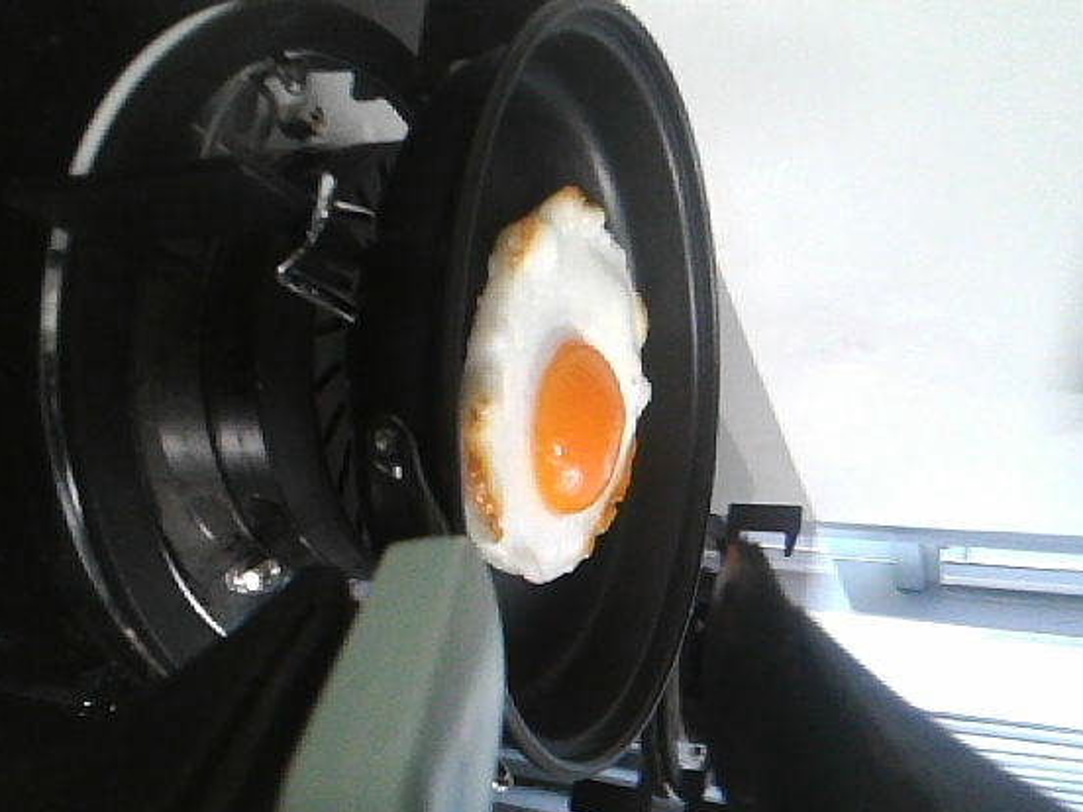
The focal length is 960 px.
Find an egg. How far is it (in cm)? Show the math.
Position in the image: (554, 387)
Edge pixels: (530, 581), (582, 192)
Apparent size = √((582 − 530)² + (581 − 192)²) = 392 px
Real size ≈ 10.0 cm
Depth = focal length × real size ÷ apparent size = 960 × 10.0 ÷ 392 = 24.5 cm
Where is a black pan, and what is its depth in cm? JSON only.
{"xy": [577, 102], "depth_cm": 23.4}
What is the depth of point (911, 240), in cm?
61.3
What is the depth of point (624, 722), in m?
0.24
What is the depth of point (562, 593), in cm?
25.9
